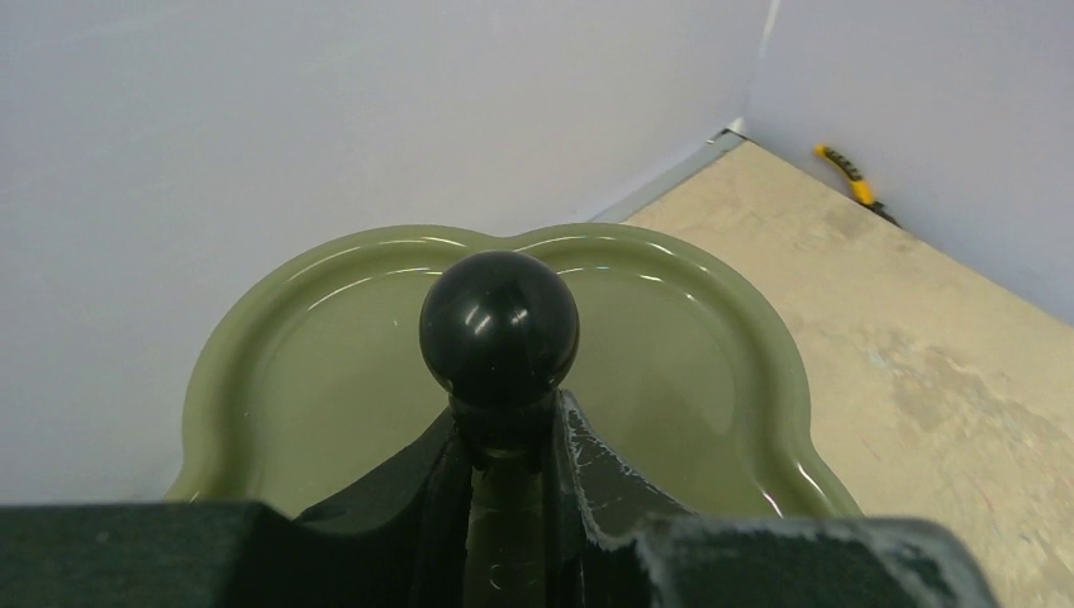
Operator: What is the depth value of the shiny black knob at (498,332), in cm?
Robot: 8.9 cm
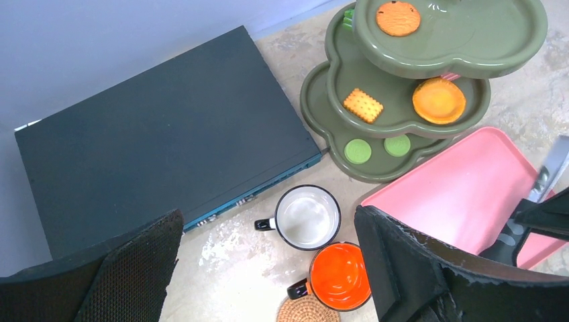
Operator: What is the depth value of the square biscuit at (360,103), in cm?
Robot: 37.9 cm
